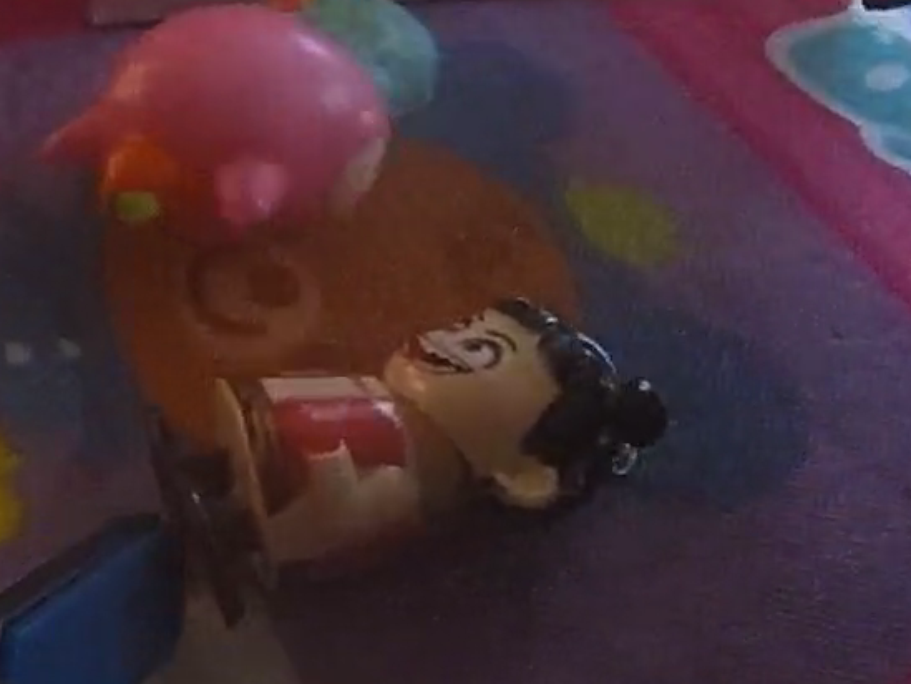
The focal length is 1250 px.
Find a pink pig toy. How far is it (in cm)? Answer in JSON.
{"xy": [231, 128], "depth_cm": 18.3}
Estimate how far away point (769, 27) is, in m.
0.29
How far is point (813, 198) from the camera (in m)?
0.24
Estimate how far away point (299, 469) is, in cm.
15.0
